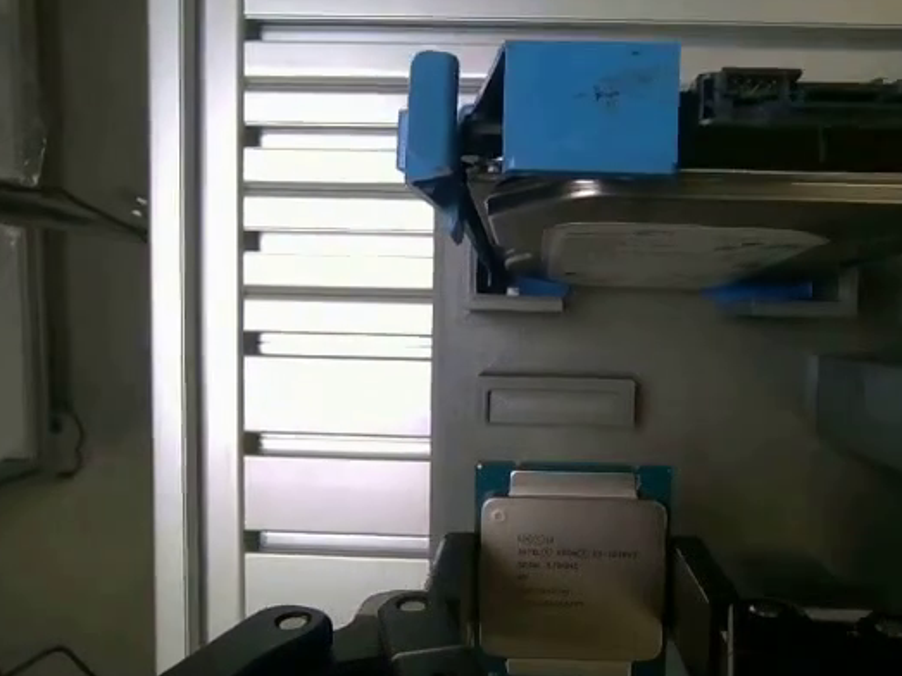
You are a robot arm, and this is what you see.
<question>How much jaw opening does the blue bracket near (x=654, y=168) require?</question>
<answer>Maybe 2 centimeters.</answer>
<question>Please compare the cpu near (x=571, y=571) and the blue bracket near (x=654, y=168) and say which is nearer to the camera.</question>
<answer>The blue bracket is the nearer one.</answer>
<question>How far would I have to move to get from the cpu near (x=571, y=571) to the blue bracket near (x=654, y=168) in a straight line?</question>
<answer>Best guess: 8 centimeters.</answer>
